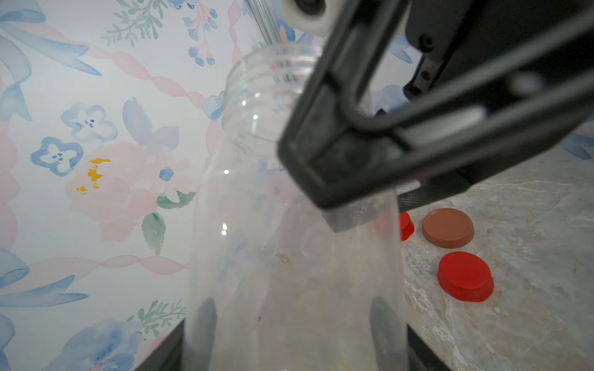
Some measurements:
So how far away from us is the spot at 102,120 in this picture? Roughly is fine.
About 398mm from the camera.
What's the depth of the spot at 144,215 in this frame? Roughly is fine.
Maybe 451mm.
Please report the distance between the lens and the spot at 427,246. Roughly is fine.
About 413mm.
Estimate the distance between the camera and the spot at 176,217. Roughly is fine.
The depth is 494mm.
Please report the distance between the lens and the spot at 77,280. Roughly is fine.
Close to 382mm.
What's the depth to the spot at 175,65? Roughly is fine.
The camera is 482mm from the spot at 175,65.
